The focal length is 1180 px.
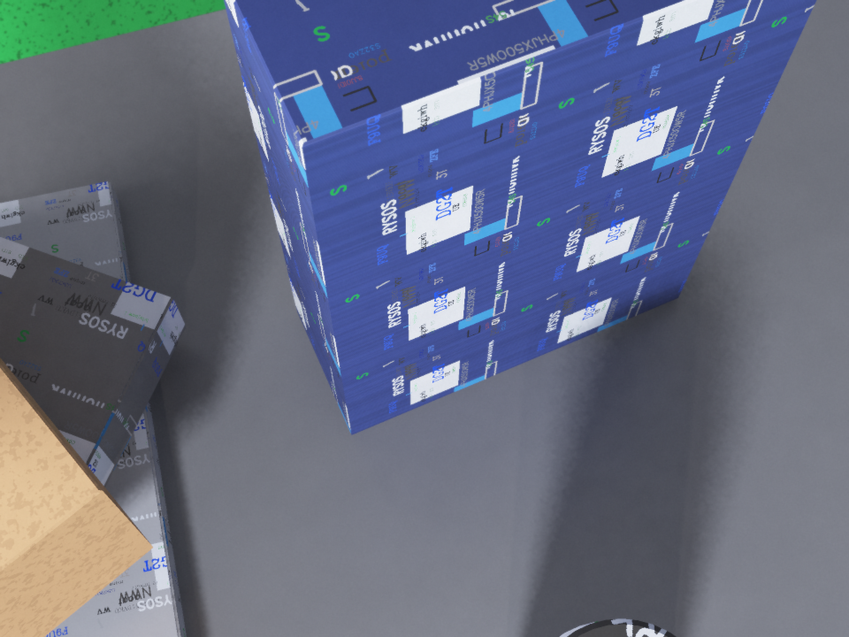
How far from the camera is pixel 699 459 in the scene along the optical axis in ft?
1.641

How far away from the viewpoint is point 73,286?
48.4 centimetres

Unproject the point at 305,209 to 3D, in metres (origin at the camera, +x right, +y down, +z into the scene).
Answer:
(-0.034, -0.032, 0.341)

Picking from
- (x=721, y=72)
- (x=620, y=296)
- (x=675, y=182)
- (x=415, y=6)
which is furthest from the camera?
(x=620, y=296)

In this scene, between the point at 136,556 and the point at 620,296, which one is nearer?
the point at 136,556

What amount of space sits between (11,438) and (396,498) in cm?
17.2

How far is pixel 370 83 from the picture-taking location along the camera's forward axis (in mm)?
304

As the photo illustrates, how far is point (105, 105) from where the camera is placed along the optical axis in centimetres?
57.3

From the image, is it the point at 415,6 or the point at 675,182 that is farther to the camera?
the point at 675,182

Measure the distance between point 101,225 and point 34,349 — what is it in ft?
0.258

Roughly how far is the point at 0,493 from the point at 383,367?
147 millimetres

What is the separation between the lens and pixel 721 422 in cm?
50.7

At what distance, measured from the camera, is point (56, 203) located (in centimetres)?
53.3

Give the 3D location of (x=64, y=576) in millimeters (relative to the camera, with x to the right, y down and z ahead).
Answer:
(-121, 87, 398)

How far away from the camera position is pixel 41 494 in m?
0.368

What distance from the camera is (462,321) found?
44.5 cm

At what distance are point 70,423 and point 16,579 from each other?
98 mm

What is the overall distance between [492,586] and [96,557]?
16.0 cm

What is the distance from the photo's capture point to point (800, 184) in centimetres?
55.5

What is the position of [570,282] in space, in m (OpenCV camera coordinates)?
(0.057, -0.014, 0.457)

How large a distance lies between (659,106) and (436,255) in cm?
8.4

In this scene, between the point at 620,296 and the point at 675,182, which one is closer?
the point at 675,182

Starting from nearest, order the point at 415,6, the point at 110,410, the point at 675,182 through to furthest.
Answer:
the point at 415,6 → the point at 675,182 → the point at 110,410
